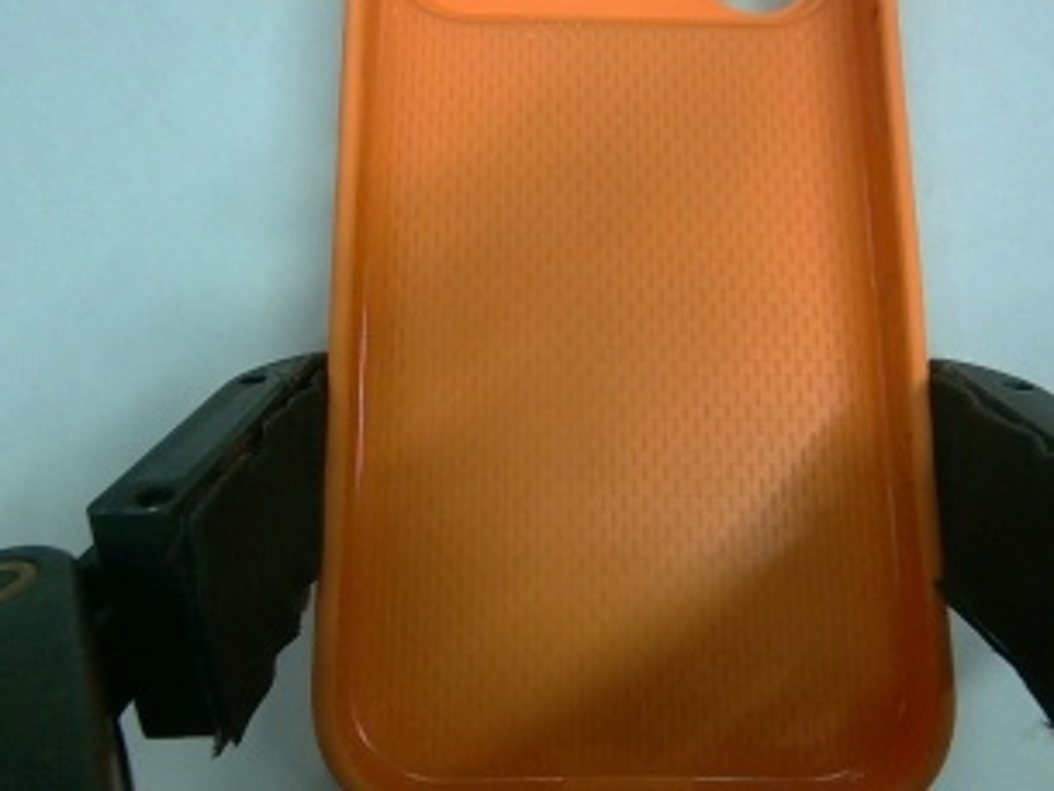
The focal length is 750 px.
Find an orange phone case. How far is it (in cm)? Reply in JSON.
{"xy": [623, 392], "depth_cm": 9.1}
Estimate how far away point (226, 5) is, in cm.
13.4
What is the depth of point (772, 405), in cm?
9.1
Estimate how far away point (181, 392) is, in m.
0.117
